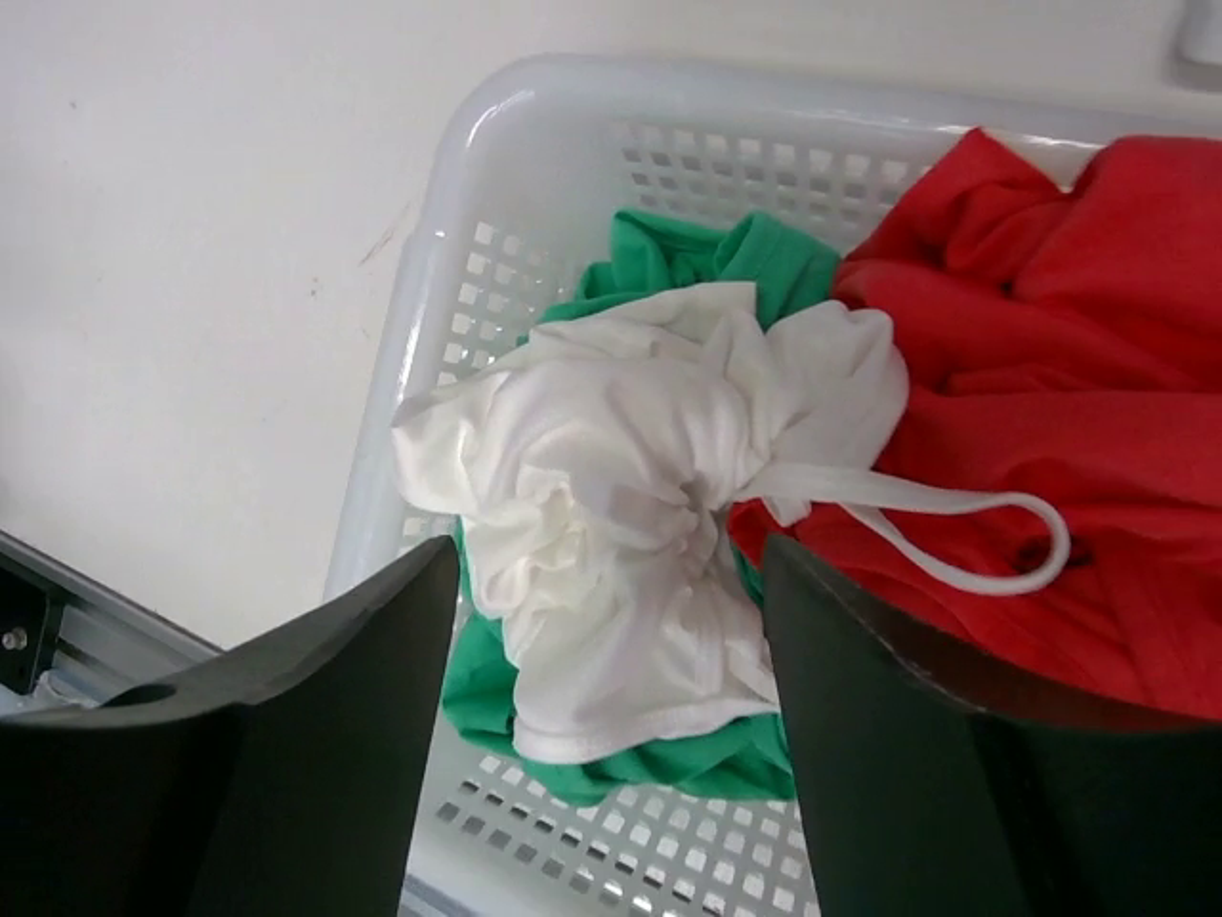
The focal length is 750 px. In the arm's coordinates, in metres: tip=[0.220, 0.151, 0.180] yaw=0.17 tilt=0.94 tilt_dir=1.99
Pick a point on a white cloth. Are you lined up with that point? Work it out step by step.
White cloth: pixel (587, 459)
Where the gripper would land if lowered straight down: (681, 533)
Offset right in the image ≈ -0.019 m
Offset up in the image ≈ 0.020 m
Image right, in the arm's axes = (cos(yaw), sin(yaw)) = (cos(0.17), sin(0.17)) = (0.986, 0.169)
Image up, in the arm's axes = (-sin(yaw), cos(yaw)) = (-0.169, 0.986)
Move = offset right × image right + offset up × image up = -0.019 × (0.986, 0.169) + 0.020 × (-0.169, 0.986) = (-0.022, 0.017) m
Goal = tip + move = (0.220, 0.151) + (-0.022, 0.017) = (0.198, 0.168) m
Length of the move = √((-0.022)² + 0.017²) = 0.028 m
Lined up (within 0.02 m)? 0.028 ≥ 0.02, so no
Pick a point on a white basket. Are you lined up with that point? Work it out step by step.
White basket: pixel (562, 142)
Where the gripper would land if lowered straight down: (681, 533)
Offset right in the image ≈ -0.043 m
Offset up in the image ≈ 0.124 m
Image right, in the arm's axes = (cos(yaw), sin(yaw)) = (cos(0.17), sin(0.17)) = (0.986, 0.169)
Image up, in the arm's axes = (-sin(yaw), cos(yaw)) = (-0.169, 0.986)
Move = offset right × image right + offset up × image up = -0.043 × (0.986, 0.169) + 0.124 × (-0.169, 0.986) = (-0.063, 0.115) m
Goal = tip + move = (0.220, 0.151) + (-0.063, 0.115) = (0.157, 0.266) m
Length of the move = √((-0.063)² + 0.115²) = 0.131 m
Lined up (within 0.02 m)? 0.131 ≥ 0.02, so no
